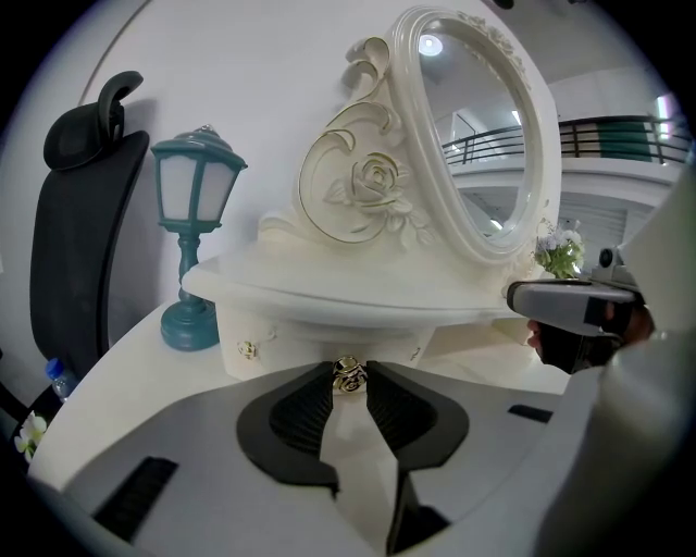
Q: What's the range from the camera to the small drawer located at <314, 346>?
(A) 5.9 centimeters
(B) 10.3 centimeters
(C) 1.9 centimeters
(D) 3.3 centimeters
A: B
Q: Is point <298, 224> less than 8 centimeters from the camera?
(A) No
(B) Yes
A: A
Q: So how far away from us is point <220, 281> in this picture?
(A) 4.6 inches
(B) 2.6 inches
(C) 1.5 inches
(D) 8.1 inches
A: B
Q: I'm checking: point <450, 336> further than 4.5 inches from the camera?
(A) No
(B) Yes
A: B
